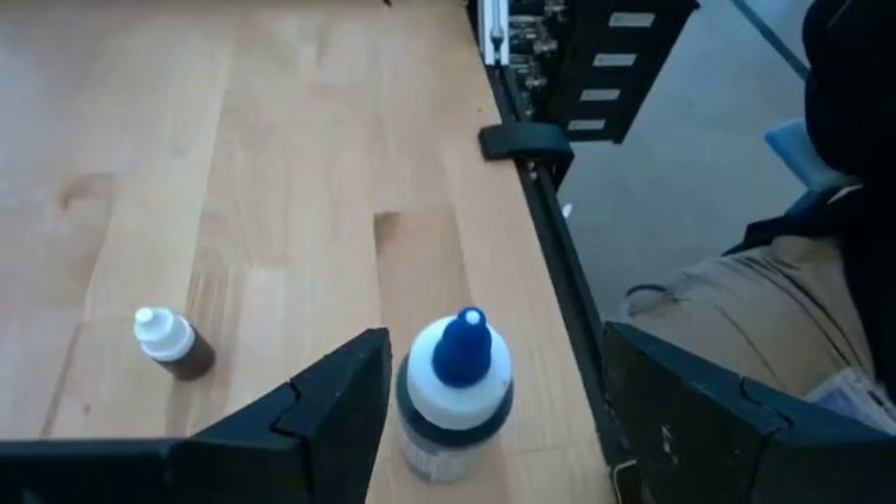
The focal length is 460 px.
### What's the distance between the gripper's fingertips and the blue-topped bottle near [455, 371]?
About 0.012 m.

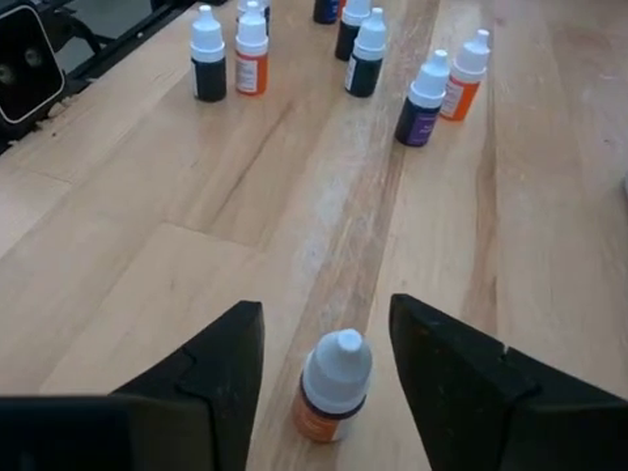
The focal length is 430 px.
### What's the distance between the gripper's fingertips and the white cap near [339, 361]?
About 0.013 m.

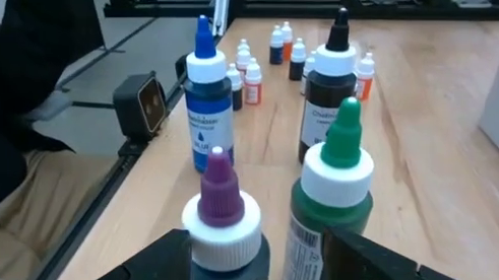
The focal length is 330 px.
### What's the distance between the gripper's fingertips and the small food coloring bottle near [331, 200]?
About 0.038 m.

